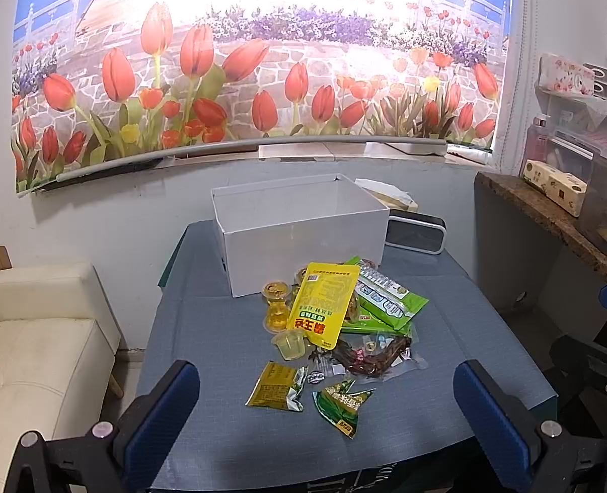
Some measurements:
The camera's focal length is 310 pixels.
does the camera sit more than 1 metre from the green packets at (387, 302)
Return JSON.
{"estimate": false}
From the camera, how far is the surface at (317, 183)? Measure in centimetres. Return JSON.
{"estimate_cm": 67.4}
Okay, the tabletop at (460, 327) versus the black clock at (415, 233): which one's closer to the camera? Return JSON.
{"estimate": "tabletop"}
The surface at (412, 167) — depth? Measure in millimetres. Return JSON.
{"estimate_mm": 824}
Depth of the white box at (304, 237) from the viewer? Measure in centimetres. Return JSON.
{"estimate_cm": 48.6}
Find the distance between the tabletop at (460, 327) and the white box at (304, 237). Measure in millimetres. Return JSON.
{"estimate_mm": 290}
